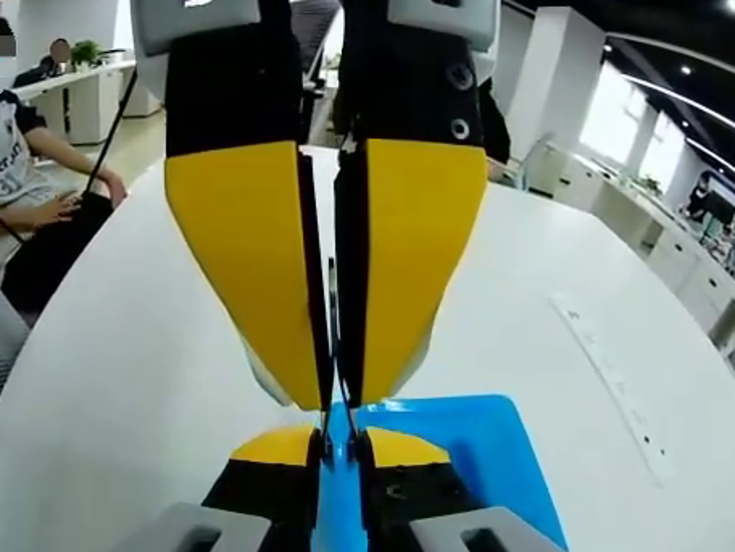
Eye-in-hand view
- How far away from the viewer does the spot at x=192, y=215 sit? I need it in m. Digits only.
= 0.045
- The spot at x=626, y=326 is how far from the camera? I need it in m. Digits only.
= 0.416
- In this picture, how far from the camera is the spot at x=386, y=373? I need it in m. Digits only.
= 0.060
